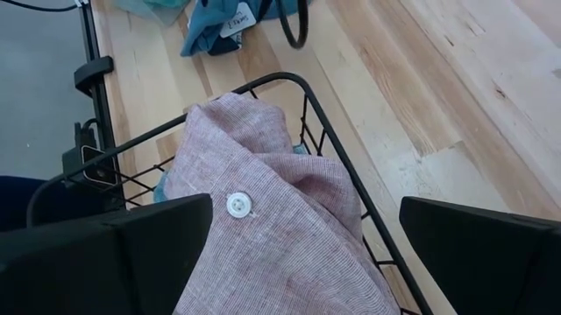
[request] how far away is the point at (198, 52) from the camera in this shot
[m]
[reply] 0.38
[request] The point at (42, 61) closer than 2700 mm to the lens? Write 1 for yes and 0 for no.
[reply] 1
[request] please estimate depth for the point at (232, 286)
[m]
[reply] 0.15
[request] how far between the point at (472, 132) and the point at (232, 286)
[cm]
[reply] 27
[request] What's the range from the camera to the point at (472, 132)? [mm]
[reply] 284
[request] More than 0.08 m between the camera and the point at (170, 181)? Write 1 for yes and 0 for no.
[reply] 1
